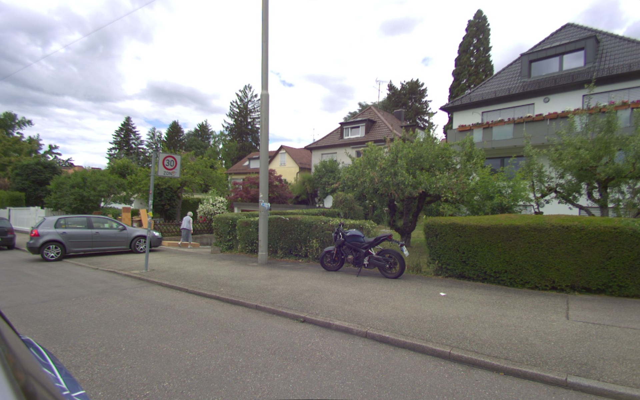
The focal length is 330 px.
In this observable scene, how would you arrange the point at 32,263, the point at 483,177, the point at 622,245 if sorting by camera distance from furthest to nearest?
the point at 32,263 → the point at 483,177 → the point at 622,245

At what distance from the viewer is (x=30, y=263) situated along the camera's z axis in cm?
1016

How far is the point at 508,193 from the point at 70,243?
44.4 feet

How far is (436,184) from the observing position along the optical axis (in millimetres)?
9074

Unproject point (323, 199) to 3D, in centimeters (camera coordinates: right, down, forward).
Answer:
(57, 5, 2322)

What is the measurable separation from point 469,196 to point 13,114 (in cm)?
6106

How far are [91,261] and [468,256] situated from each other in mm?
10357

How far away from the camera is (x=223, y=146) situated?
6680 cm

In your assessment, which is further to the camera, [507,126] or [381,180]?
[507,126]

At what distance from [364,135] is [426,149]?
21.1m

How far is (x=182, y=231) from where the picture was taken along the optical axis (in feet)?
51.7

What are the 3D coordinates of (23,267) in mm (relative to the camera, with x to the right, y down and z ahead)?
(-7953, 1820, 9075)

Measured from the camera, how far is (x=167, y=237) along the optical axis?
16613 millimetres

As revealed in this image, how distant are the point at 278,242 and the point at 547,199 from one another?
8011 millimetres

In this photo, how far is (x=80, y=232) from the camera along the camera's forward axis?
11345 millimetres

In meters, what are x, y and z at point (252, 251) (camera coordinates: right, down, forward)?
(-2.06, 1.68, 10.89)

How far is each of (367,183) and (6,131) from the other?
5911cm

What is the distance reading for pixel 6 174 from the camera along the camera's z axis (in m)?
39.4

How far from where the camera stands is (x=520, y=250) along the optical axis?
596cm

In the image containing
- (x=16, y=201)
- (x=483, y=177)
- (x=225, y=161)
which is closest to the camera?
(x=483, y=177)

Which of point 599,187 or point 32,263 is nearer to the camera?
point 599,187

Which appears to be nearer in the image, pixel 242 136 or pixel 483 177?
pixel 483 177

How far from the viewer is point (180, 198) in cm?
2296
